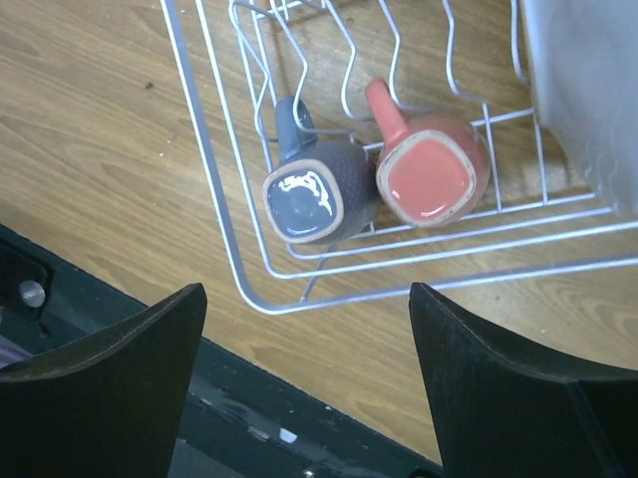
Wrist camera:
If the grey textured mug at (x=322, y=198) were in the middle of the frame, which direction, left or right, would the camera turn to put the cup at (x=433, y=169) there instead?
Right
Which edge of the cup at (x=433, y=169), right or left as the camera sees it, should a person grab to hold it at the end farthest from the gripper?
Right
